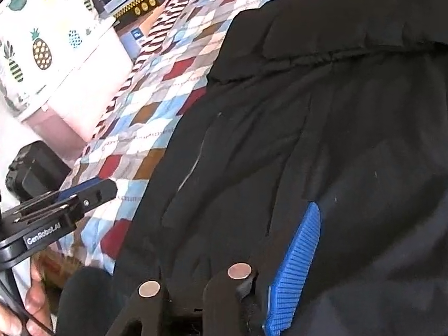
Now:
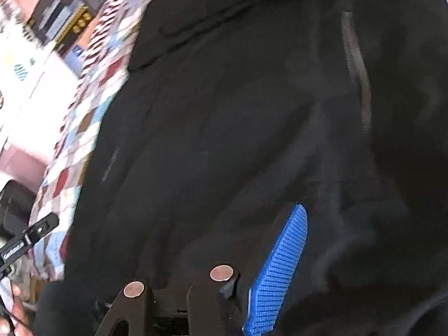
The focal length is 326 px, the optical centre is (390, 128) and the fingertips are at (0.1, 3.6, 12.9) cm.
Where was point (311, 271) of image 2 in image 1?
out of view
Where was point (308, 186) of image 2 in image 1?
out of view
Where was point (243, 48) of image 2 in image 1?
[359, 98]
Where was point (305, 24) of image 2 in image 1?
[431, 94]
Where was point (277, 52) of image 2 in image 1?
[401, 114]
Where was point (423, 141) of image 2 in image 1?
out of view
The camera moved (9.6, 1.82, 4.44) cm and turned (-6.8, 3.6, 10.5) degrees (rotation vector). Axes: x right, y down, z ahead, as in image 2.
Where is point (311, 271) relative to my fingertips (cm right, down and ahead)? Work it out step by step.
In image 1: out of view, so can't triangulate
Depth by eye ≈ 16.6 cm
Right of the camera ≈ -4.4 cm
Down from the camera ≈ 8.0 cm
Offset = (right, down, depth) - fingertips = (-4.4, 8.0, 16.6) - (0.1, 3.6, 12.9) = (-4.5, 4.4, 3.7) cm
Would closing now pinch that exact spot? no
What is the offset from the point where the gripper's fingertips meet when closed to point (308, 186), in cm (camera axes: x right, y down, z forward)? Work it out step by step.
In image 1: out of view, so can't triangulate
Depth by eye ≈ 19.7 cm
Right of the camera ≈ -5.2 cm
Down from the camera ≈ 3.7 cm
Offset = (right, down, depth) - fingertips = (-5.2, 3.7, 19.7) - (0.1, 3.6, 12.9) = (-5.3, 0.1, 6.8) cm
Would closing now pinch that exact spot? no
